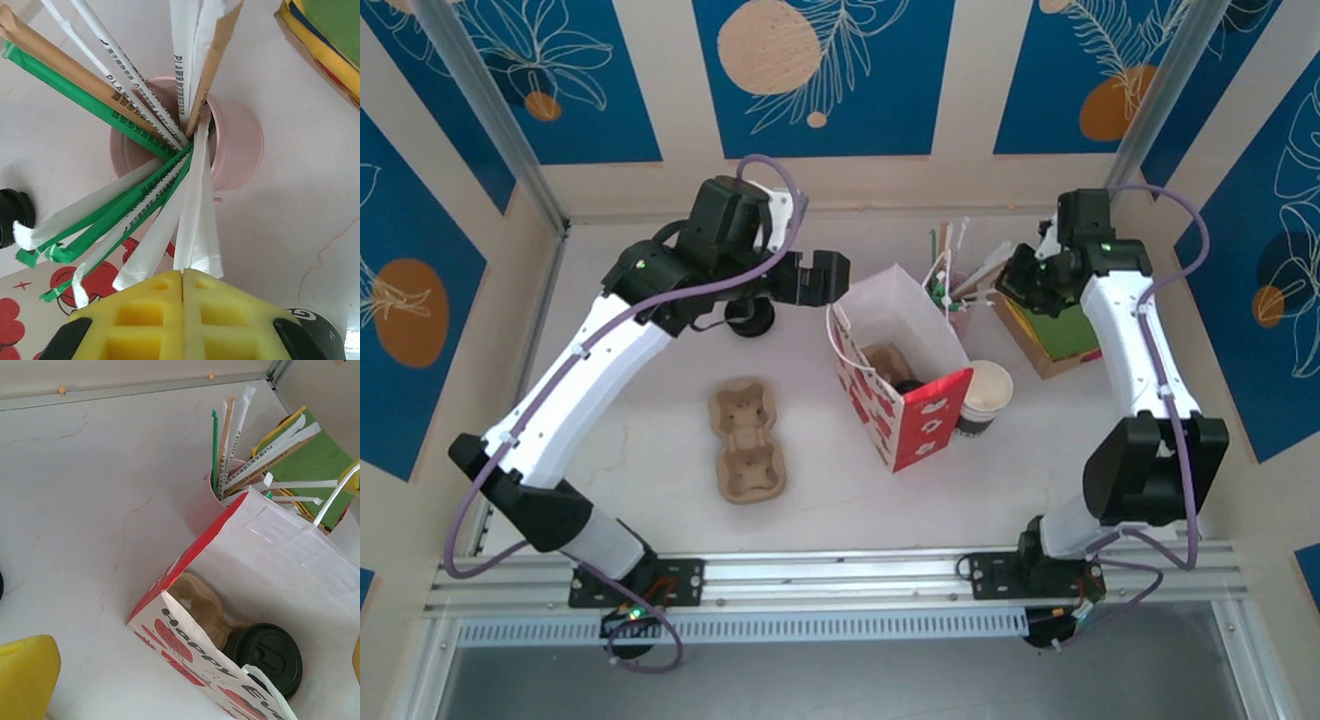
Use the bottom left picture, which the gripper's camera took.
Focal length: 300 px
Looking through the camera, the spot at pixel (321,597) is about 292 millimetres away.
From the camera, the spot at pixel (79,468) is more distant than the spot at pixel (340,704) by 213 millimetres.
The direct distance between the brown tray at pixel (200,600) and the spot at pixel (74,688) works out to 196 millimetres.
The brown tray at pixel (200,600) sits 426 millimetres from the camera.
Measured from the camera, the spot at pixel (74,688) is 373 millimetres away.
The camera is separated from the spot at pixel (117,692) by 384 millimetres.
